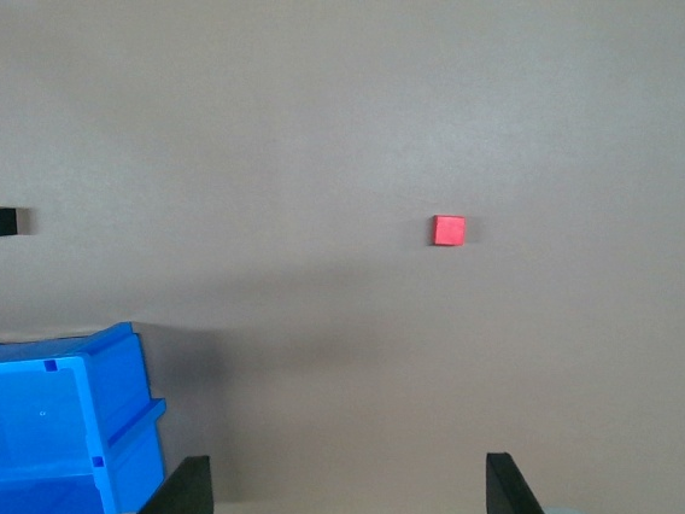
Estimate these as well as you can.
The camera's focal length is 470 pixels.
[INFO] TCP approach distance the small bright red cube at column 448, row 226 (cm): 43
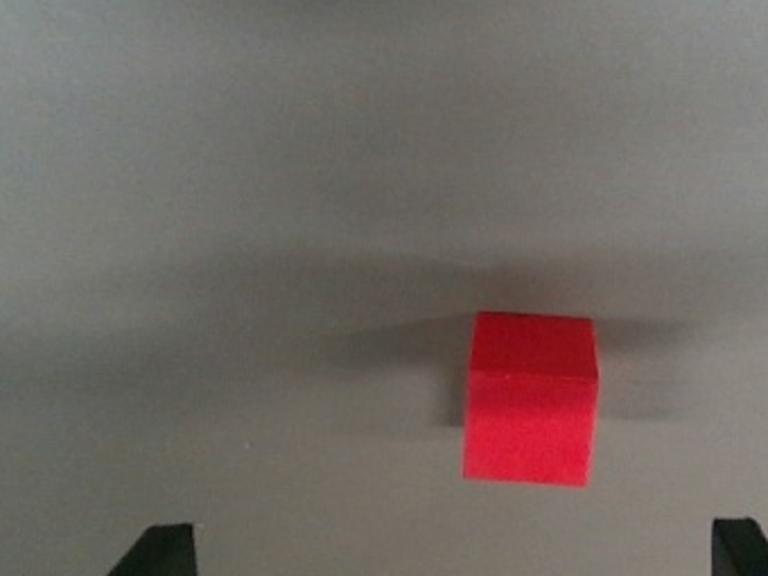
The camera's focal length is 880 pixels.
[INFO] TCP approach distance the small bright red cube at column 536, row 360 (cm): 8
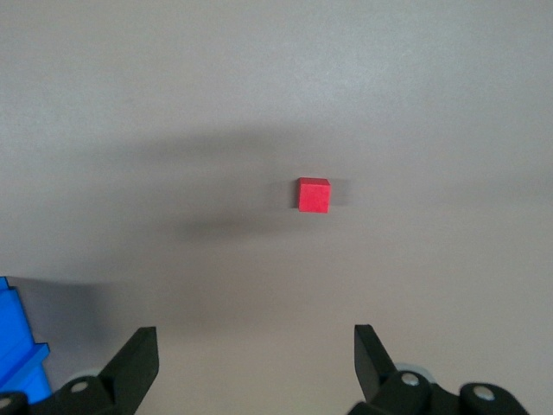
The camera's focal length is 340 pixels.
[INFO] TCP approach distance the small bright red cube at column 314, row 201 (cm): 24
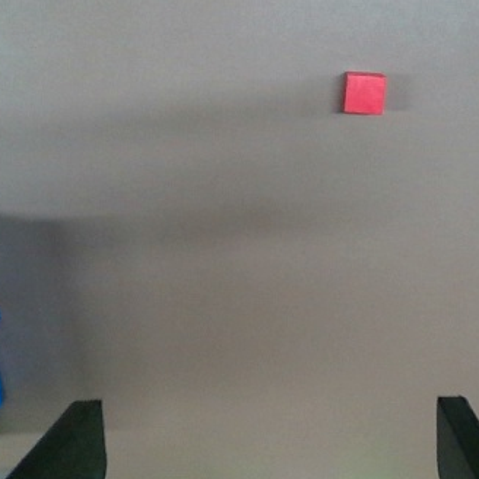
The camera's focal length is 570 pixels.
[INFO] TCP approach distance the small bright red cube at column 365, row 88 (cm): 37
